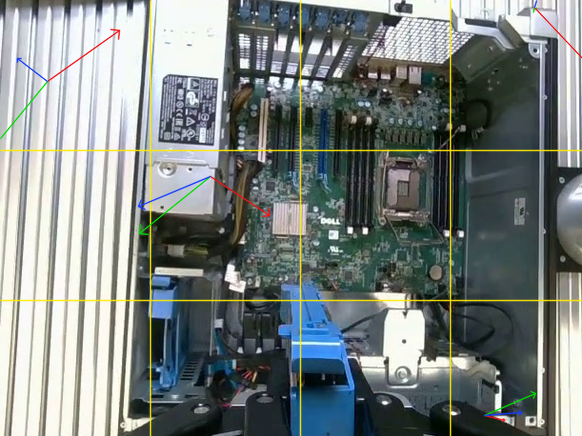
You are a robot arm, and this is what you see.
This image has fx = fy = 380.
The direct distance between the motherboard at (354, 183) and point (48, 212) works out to 41.1 cm.
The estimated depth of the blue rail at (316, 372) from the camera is 10.4 cm.
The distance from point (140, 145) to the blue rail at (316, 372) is 29.5 cm.
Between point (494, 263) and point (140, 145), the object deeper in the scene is point (494, 263).
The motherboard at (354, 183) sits 51.3 cm from the camera.
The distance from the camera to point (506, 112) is 45.2 cm.
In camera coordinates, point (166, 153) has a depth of 34.2 cm.
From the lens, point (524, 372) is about 39.2 cm away.
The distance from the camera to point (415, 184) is 52.3 cm.
